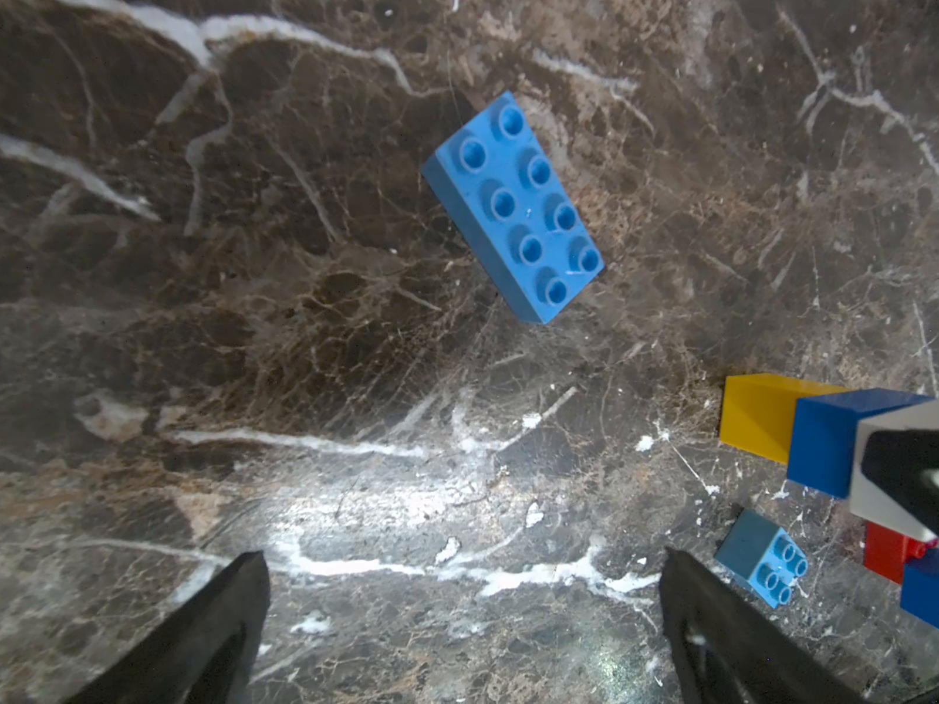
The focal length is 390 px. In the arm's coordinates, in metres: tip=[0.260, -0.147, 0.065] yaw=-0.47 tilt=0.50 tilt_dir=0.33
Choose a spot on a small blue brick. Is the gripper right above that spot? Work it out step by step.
Small blue brick: at (489, 172)
Going straight down, the gripper lands at: (409, 480)
Gap right in the picture ≈ 0.021 m
Gap up in the picture ≈ 0.099 m
Picture right, in the arm's axes = (cos(yaw), sin(yaw)) = (cos(-0.47), sin(-0.47)) = (0.892, -0.453)
Picture up, in the arm's axes = (-sin(yaw), cos(yaw)) = (0.453, 0.892)
Move = gap right × picture right + gap up × picture up = 0.021 × (0.892, -0.453) + 0.099 × (0.453, 0.892) = (0.064, 0.079) m
Target = tip + move = (0.260, -0.147) + (0.064, 0.079) = (0.324, -0.068) m
Length of the move = √(0.064² + 0.079²) = 0.102 m
Lined up (within 0.02 m)? 0.102 ≥ 0.02, so no
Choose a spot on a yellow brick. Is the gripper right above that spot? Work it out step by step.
Yellow brick: at (759, 399)
Going straight down, the gripper lands at: (409, 480)
Gap right in the picture ≈ 0.158 m
Gap up in the picture ≈ 0.021 m
Picture right, in the arm's axes = (cos(yaw), sin(yaw)) = (cos(-0.47), sin(-0.47)) = (0.892, -0.453)
Picture up, in the arm's axes = (-sin(yaw), cos(yaw)) = (0.453, 0.892)
Move = gap right × picture right + gap up × picture up = 0.158 × (0.892, -0.453) + 0.021 × (0.453, 0.892) = (0.150, -0.053) m
Target = tip + move = (0.260, -0.147) + (0.150, -0.053) = (0.410, -0.200) m
Length of the move = √(0.150² + (-0.053)²) = 0.159 m
Lined up (within 0.02 m)? 0.159 ≥ 0.02, so no
